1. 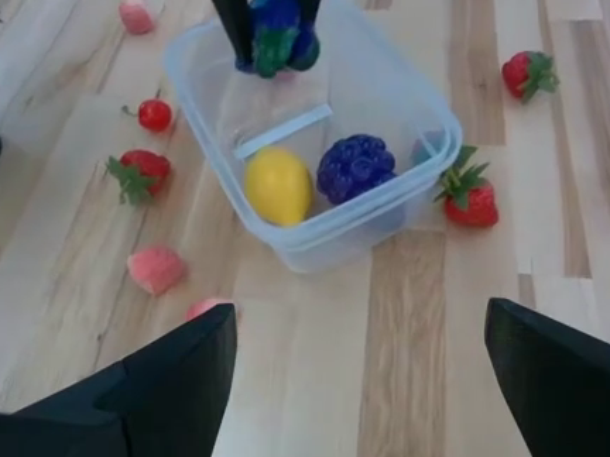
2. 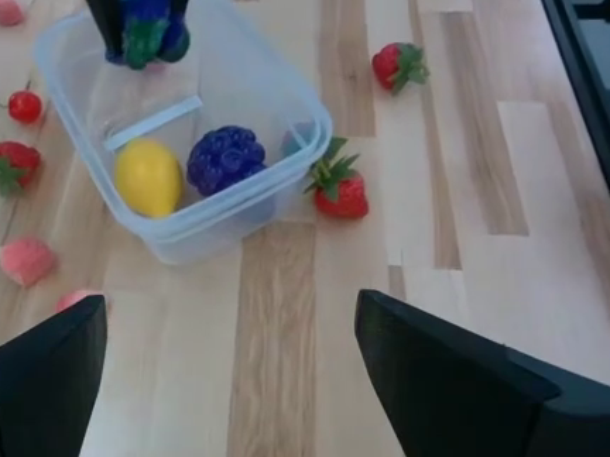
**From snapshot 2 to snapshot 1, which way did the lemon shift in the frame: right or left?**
Right.

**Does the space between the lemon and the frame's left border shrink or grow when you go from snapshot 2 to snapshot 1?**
Grow.

